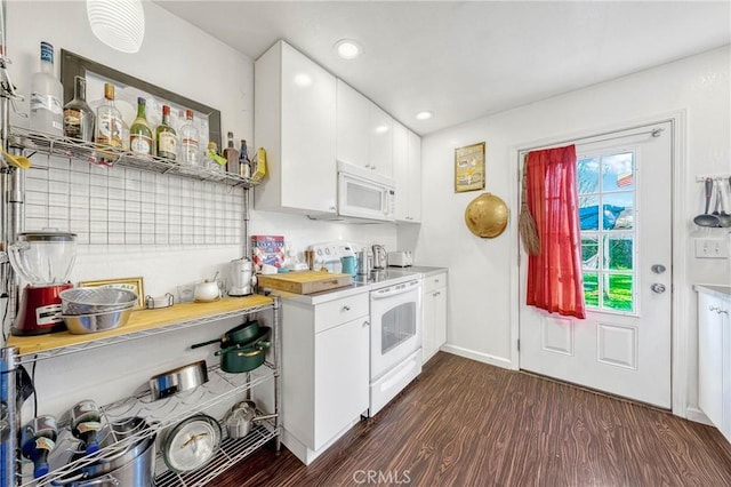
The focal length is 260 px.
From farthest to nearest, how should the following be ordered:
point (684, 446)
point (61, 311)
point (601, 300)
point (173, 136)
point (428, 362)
point (428, 362)
point (601, 300)
point (684, 446)
point (173, 136)
point (61, 311)

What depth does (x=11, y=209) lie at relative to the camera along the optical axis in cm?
100

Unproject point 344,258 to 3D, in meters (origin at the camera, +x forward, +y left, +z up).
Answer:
(2.03, 0.16, -0.12)

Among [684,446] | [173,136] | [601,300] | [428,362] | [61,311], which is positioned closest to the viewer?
[61,311]

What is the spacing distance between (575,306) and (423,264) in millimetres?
1384

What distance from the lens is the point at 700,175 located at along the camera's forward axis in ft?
5.63

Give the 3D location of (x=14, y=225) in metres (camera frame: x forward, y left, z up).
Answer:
(1.01, 1.34, 0.07)

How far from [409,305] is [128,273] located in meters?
1.80

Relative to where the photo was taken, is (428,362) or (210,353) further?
(428,362)

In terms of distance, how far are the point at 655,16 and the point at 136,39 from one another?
2.49 m

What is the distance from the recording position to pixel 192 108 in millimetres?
1503

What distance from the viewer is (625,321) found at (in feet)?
6.47

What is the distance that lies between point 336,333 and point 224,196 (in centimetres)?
109

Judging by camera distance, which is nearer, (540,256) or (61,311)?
(61,311)

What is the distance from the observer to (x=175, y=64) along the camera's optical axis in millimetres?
1459

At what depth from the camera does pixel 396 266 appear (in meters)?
2.85

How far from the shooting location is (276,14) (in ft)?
4.68

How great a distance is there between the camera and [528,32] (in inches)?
60.7

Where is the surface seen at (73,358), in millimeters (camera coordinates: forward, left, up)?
(1142, 1268, -499)

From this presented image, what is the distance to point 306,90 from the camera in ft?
5.64

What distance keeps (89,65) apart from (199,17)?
2.03ft

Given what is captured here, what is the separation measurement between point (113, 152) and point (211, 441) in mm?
1452

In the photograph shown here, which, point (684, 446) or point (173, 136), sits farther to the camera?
point (684, 446)
